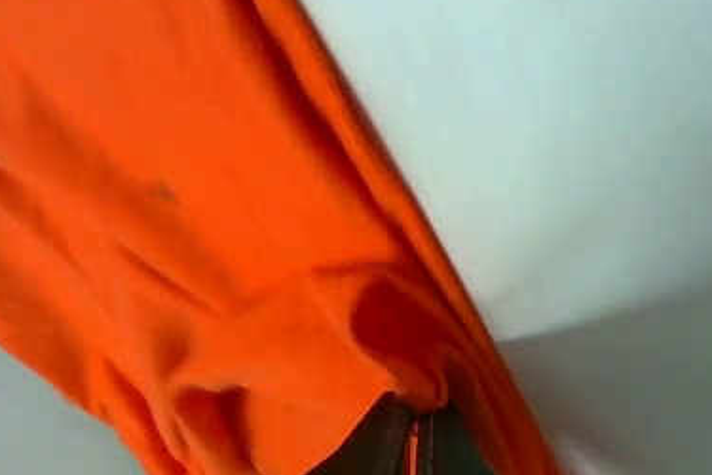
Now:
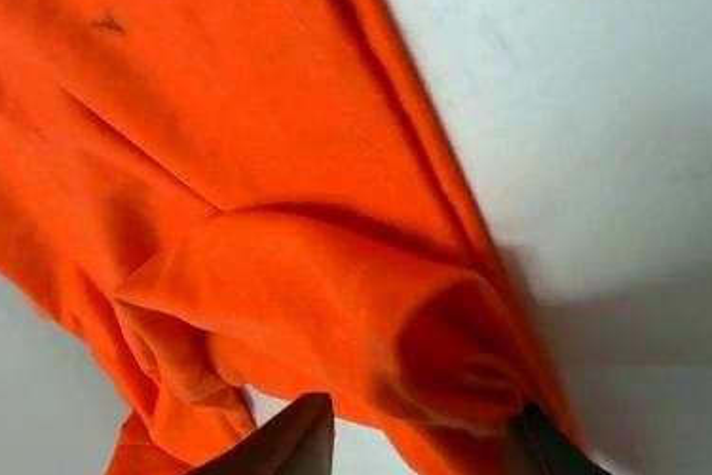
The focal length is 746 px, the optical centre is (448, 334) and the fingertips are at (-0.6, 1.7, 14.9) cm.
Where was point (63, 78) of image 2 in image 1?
[119, 235]
